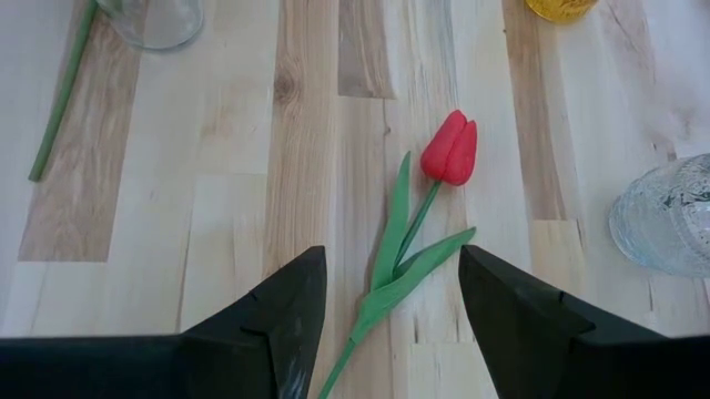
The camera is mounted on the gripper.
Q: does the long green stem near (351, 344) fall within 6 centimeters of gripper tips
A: no
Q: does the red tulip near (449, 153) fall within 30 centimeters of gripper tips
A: yes
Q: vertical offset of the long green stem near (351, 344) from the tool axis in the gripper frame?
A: down: 9.5 centimeters
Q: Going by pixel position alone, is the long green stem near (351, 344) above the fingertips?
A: no
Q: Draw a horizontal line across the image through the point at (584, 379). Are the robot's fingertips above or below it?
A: above
